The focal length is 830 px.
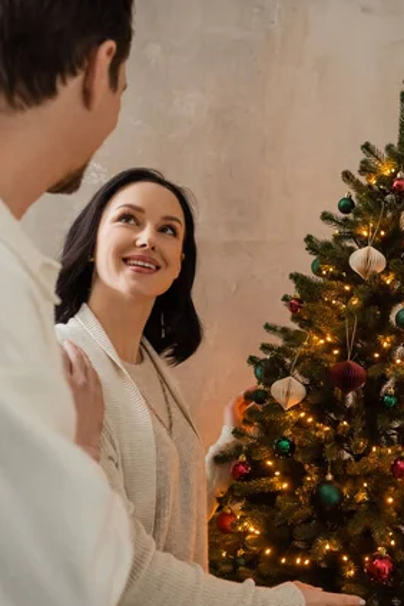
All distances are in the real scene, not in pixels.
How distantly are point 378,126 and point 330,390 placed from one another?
5.55 ft

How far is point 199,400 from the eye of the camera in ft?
11.6

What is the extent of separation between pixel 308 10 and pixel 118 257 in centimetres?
201

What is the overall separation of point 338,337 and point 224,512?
2.02 feet

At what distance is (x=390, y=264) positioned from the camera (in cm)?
233

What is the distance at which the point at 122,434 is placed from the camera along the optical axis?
1939 millimetres

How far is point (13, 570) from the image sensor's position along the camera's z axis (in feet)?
2.91

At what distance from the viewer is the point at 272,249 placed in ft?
11.9

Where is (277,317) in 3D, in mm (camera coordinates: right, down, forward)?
(326, 62, 3601)

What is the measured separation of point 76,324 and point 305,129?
6.18ft

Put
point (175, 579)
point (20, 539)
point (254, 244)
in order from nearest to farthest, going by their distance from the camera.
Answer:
point (20, 539) → point (175, 579) → point (254, 244)

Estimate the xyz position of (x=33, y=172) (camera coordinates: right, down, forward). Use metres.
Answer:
(-0.23, -0.18, 1.15)

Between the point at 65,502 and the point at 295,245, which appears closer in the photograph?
the point at 65,502

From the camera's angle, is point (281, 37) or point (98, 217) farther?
point (281, 37)

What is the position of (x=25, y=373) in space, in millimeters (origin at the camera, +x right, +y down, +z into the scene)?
(-193, 77, 904)

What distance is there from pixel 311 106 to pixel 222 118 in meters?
0.40

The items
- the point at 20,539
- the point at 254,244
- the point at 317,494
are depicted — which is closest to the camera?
the point at 20,539

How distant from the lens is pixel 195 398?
355cm

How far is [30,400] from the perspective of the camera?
35.6 inches

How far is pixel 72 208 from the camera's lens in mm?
3536

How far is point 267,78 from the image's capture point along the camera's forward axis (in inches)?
144

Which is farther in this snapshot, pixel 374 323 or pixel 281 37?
pixel 281 37

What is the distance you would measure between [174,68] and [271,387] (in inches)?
71.8
